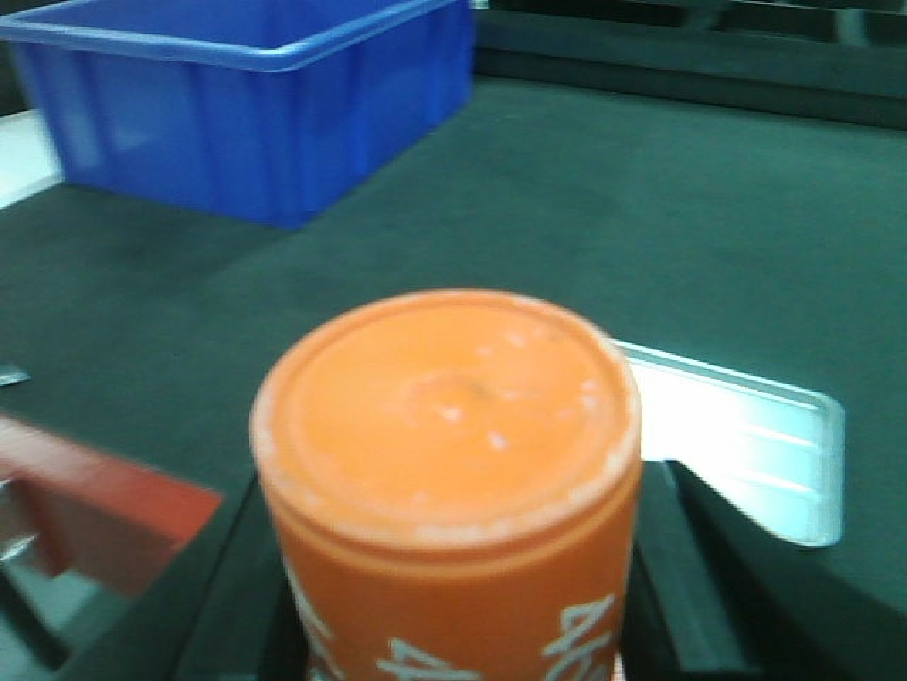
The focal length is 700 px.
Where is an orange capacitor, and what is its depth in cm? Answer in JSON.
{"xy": [448, 468], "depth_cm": 7.2}
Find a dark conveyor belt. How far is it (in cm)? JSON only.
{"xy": [595, 226], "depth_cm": 70.4}
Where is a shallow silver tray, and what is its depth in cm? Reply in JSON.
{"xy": [736, 440], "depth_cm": 45.1}
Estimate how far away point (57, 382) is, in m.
0.500
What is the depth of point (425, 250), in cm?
66.2
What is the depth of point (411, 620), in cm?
7.1
